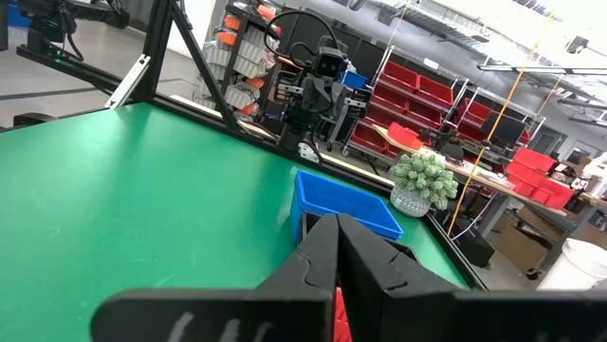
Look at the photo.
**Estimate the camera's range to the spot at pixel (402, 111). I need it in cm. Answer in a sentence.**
Looking through the camera, the spot at pixel (402, 111) is about 425 cm away.

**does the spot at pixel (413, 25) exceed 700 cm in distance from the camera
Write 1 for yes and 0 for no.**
0

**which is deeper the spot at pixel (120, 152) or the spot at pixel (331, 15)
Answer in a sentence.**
Given the spot at pixel (120, 152) and the spot at pixel (331, 15), the farther one from the lens is the spot at pixel (331, 15).

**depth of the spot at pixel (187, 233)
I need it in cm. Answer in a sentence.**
Relative to the camera, the spot at pixel (187, 233) sits at a depth of 35 cm.

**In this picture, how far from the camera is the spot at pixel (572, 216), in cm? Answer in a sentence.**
The spot at pixel (572, 216) is at a depth of 287 cm.

